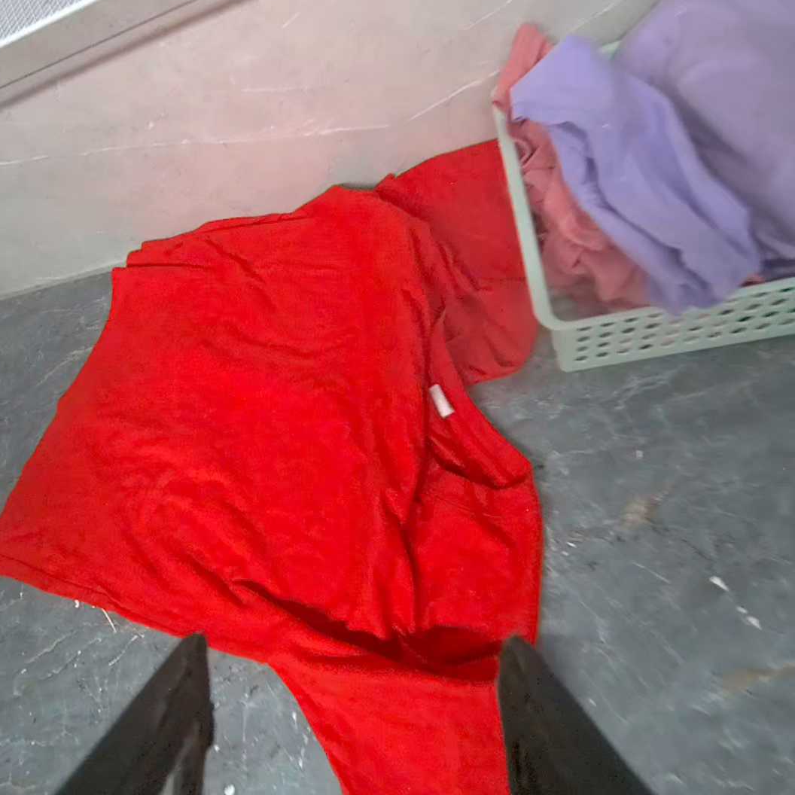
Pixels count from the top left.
For the green basket at pixel (719, 324) to get to the cloth at pixel (252, 494), it must be dragged across the image to the left.
Vertical direction in the photo, the cloth at pixel (252, 494) to the green basket at pixel (719, 324): up.
